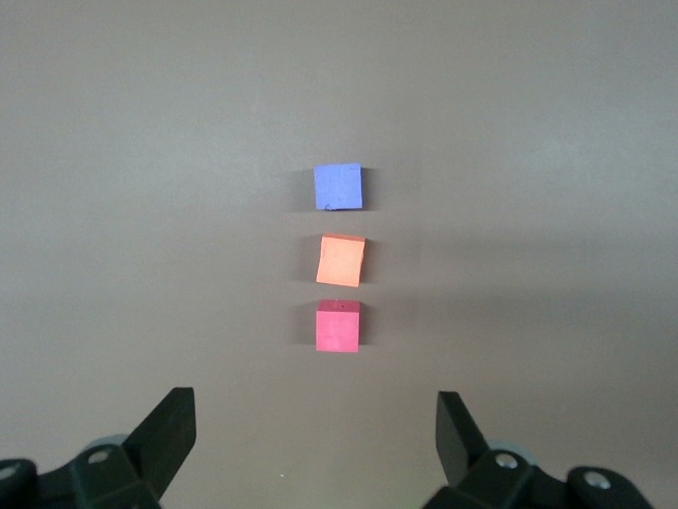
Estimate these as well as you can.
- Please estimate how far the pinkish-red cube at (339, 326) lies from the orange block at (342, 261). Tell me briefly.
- I'd say 3.6 inches.
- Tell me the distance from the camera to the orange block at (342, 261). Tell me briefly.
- I'd say 22.0 inches.
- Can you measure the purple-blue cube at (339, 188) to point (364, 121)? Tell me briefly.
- They're about 4.6 inches apart.
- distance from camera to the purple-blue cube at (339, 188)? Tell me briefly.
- The camera is 21.5 inches from the purple-blue cube at (339, 188).
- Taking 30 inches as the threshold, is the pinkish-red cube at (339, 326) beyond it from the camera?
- no
